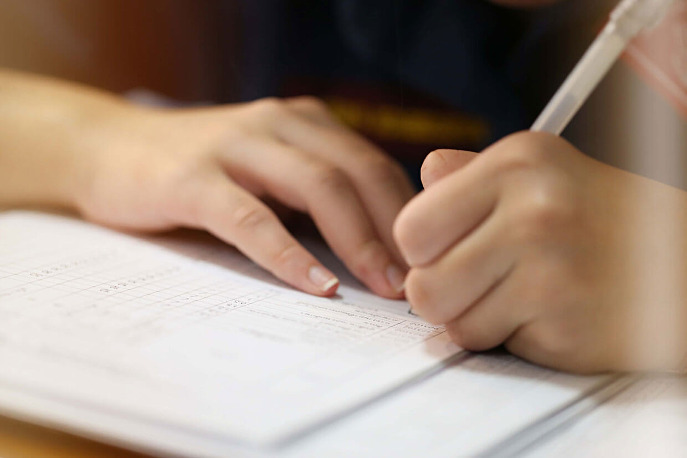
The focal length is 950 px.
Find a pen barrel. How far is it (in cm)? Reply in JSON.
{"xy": [582, 80], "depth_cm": 33.8}
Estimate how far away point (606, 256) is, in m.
0.31
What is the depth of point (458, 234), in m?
0.31
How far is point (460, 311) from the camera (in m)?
0.32
